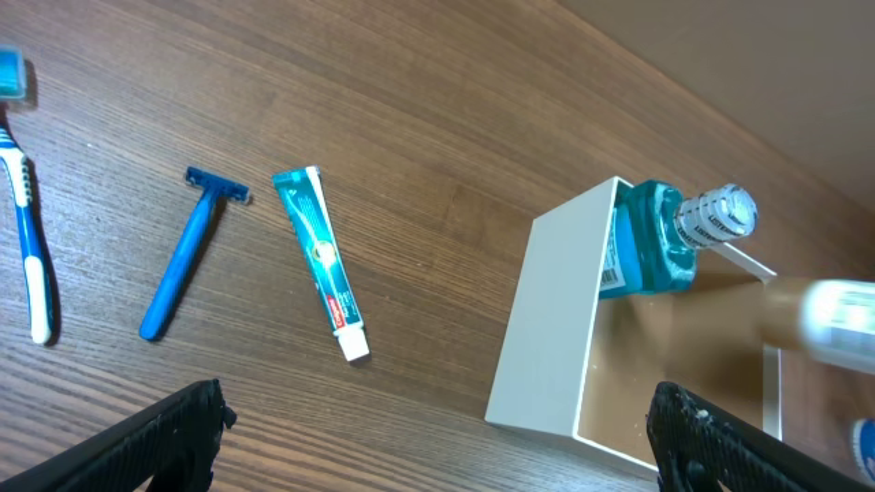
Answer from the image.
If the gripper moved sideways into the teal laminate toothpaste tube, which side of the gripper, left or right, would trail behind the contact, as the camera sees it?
right
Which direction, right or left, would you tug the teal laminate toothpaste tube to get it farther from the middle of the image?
left
